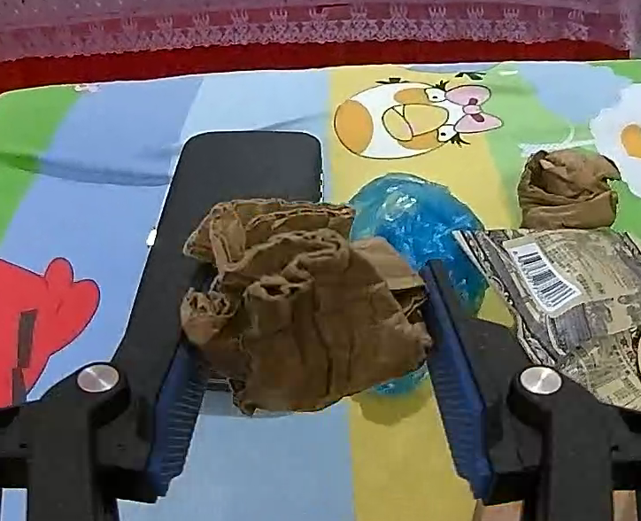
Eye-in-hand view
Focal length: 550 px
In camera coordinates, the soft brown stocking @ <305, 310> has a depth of 3.7 in.
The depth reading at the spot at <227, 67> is 40.8 in.
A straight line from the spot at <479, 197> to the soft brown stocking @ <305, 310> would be 8.6 in long.
